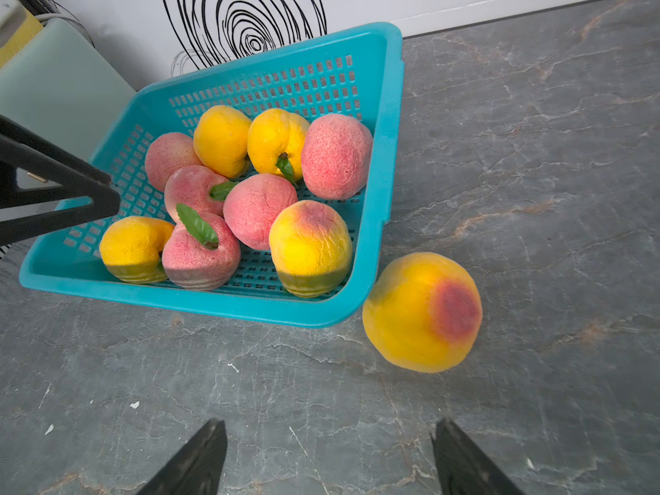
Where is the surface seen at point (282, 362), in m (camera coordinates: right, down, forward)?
(-0.044, 0.099, 0.255)

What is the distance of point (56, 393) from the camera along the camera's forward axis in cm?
32.7

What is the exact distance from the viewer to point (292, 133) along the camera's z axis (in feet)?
0.964

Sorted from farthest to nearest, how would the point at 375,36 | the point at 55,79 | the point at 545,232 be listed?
the point at 55,79 > the point at 375,36 > the point at 545,232

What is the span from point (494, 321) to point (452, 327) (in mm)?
77

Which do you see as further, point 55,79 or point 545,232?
point 55,79

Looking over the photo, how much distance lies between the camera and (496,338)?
0.687 feet

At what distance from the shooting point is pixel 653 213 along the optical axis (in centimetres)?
21.2

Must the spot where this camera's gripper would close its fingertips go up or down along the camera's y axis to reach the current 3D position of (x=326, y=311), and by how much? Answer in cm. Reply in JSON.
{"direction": "up", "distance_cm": 1.8}

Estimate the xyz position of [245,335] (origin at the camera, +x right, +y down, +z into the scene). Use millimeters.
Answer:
(-86, 83, 279)

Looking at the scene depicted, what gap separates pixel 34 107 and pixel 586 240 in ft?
2.461

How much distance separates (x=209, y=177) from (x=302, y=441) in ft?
0.862

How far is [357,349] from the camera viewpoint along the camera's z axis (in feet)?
0.783

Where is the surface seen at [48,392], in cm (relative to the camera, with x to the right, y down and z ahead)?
(-33.8, 16.3, 33.2)

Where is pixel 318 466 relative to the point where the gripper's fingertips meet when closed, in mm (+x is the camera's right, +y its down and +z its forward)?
(-10, 105, 115)

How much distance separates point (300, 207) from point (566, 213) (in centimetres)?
22.4

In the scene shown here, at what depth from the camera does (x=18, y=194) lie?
16.2 centimetres

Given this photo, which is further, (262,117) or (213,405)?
(262,117)

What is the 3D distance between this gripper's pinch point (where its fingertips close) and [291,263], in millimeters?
130

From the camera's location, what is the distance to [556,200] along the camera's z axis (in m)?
0.239

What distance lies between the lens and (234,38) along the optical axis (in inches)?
20.87

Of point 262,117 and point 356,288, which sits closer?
point 356,288

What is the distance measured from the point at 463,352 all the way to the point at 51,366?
477mm

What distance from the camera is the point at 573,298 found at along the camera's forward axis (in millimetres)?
205

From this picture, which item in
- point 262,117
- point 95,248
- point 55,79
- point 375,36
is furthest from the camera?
point 55,79

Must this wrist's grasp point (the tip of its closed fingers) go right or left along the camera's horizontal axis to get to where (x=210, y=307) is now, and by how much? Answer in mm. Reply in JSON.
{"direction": "left", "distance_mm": 76}

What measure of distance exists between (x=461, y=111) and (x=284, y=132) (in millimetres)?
202
